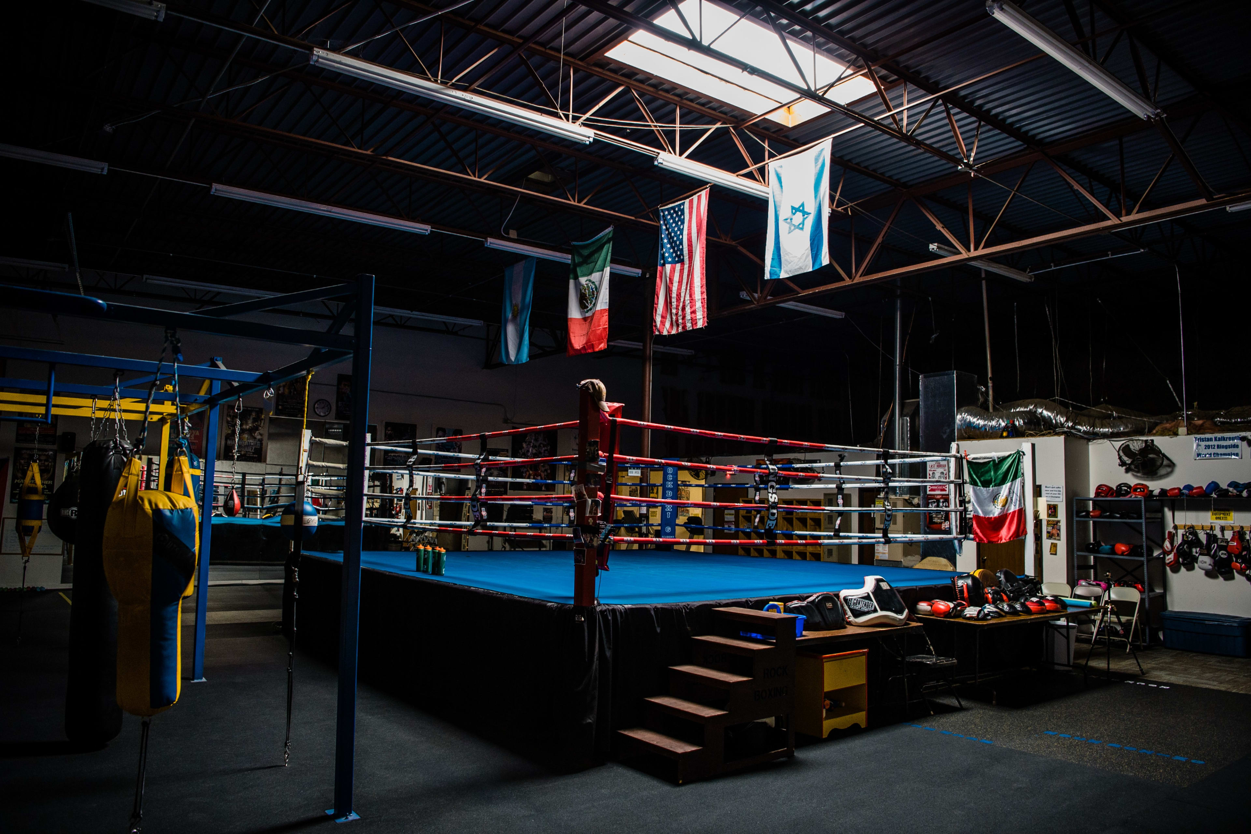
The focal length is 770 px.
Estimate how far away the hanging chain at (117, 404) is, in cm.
338.5
